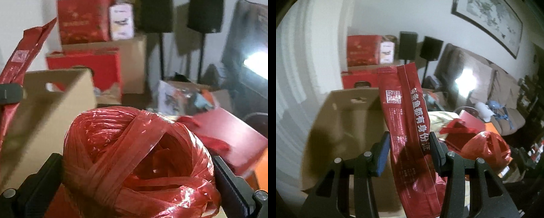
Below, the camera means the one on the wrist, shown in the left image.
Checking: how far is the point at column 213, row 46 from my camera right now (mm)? approximately 1047 millimeters
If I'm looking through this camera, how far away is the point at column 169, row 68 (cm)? approximately 119.1 centimeters
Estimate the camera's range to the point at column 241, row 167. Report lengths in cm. approximately 19.7 centimeters
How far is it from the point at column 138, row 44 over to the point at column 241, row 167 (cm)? approximately 66.1 centimeters
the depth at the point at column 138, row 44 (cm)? approximately 74.9 centimeters
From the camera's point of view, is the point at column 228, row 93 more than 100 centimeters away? nope
